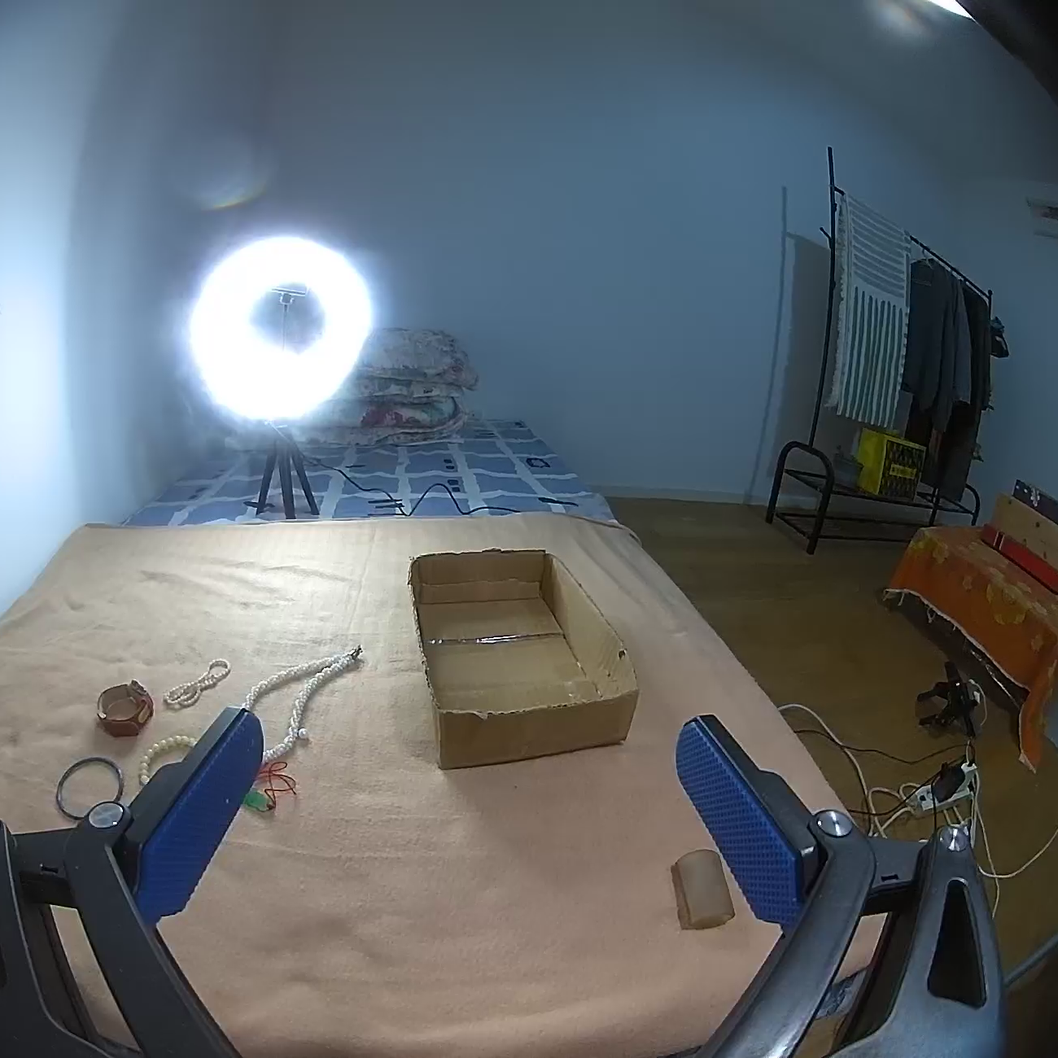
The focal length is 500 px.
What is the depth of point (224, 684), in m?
0.420
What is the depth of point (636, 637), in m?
0.521
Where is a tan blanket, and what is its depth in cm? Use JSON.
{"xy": [413, 909], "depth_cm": 25.4}
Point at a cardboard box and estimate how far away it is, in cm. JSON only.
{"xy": [526, 670], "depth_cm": 46.0}
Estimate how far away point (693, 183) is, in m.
1.378
